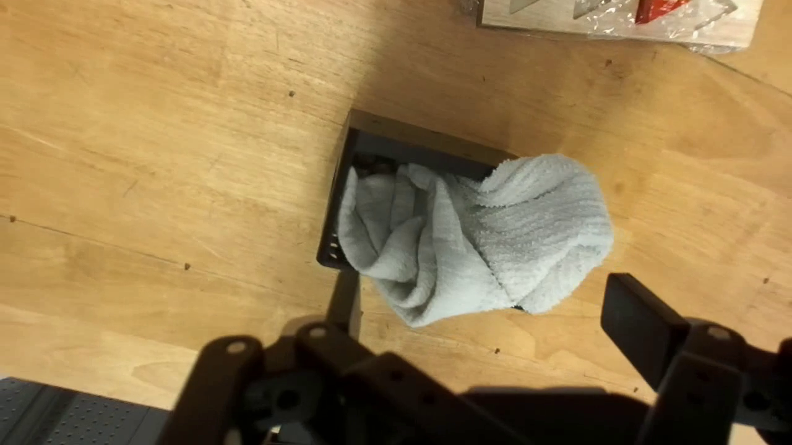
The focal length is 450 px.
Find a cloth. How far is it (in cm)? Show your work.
Pixel: (533, 234)
Opposite edges: (341, 250), (612, 230)
Apparent size = √((612 − 341)² + (250 − 230)²) = 272 px
Real size ≈ 14.2 cm
Depth = focal length × real size ÷ apparent size = 450 × 14.2 ÷ 272 = 23.5 cm
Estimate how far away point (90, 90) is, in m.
0.331
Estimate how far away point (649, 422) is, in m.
0.076
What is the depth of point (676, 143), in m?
0.388
